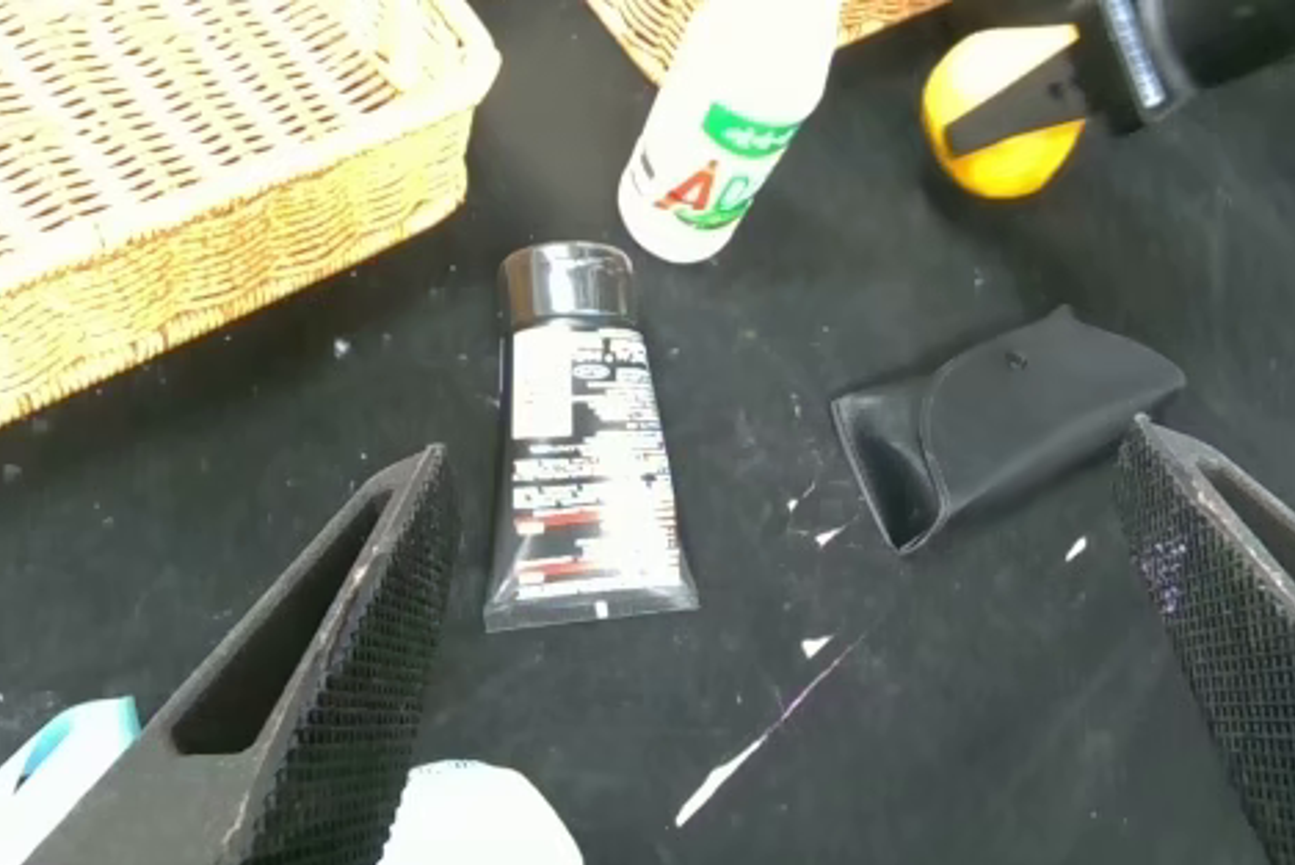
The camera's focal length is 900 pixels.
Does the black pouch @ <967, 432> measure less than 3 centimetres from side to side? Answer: no
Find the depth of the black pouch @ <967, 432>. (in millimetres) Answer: Maybe 372 millimetres.
